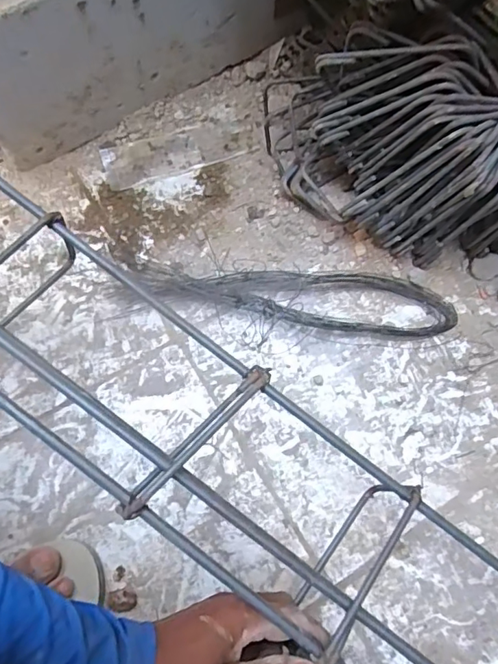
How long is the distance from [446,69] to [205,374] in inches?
14.88

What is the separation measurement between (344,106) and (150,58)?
24.7cm

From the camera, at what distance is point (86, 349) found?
0.581 meters

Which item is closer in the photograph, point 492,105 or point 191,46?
point 492,105

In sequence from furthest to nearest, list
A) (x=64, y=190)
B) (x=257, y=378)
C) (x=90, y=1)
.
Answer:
(x=64, y=190) > (x=90, y=1) > (x=257, y=378)

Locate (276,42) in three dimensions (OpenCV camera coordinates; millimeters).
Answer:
(37, -397, 703)

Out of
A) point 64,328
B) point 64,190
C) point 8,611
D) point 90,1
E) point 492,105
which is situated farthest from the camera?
point 64,190

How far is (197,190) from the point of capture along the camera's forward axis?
64.7 centimetres

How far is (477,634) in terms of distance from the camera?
47.7 cm

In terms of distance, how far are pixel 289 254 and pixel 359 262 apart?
3.32 inches

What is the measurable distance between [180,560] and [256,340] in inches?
9.46

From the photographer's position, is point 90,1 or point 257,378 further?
point 90,1

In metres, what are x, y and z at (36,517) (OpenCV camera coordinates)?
(-0.216, 0.189, 0.520)

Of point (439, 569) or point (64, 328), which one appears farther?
point (64, 328)

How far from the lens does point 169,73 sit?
0.647 m

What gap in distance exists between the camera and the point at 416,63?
47.4 cm

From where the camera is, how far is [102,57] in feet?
1.884

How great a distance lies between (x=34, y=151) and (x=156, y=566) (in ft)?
1.661

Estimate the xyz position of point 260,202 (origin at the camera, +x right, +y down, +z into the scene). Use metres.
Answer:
(0.014, -0.161, 0.639)

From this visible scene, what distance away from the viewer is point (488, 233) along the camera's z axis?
0.539 m

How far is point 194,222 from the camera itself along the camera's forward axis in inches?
25.02

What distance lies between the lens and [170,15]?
0.577 metres

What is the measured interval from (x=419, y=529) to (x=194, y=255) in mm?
388
